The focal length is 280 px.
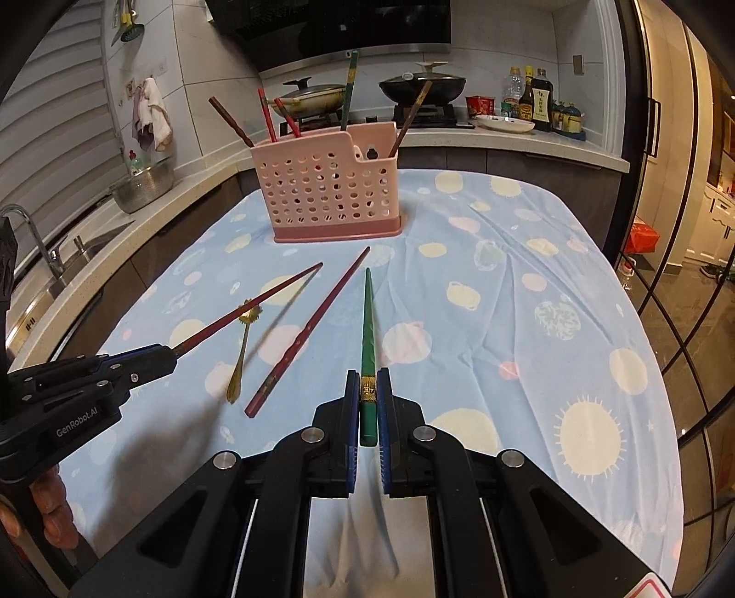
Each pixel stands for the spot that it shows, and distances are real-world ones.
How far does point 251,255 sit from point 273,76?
4.226 feet

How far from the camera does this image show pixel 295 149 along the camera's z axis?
0.297 m

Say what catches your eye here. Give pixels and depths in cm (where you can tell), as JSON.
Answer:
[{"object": "loose maroon chopstick", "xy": [308, 331], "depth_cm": 26.1}, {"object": "green chopstick", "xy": [367, 322]}, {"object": "whole gold spoon", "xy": [241, 349], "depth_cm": 25.3}]

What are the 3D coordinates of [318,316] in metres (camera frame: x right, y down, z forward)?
(-0.049, 0.007, 0.273)

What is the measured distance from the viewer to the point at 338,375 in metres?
0.221

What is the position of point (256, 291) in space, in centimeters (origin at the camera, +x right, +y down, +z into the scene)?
(-13.3, -2.1, 31.6)

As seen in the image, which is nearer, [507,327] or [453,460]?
[453,460]

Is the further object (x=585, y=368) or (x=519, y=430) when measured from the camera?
(x=585, y=368)

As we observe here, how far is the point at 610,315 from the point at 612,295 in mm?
43

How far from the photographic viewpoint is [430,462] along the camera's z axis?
2.80 inches

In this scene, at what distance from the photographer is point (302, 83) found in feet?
2.698

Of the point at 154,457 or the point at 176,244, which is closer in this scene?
the point at 154,457

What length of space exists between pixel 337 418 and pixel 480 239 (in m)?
0.324

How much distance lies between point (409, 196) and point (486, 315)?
0.982 ft

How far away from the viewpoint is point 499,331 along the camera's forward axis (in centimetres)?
23.3

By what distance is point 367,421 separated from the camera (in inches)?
4.20

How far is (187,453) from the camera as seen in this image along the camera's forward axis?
17.4 centimetres

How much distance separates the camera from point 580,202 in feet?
2.316
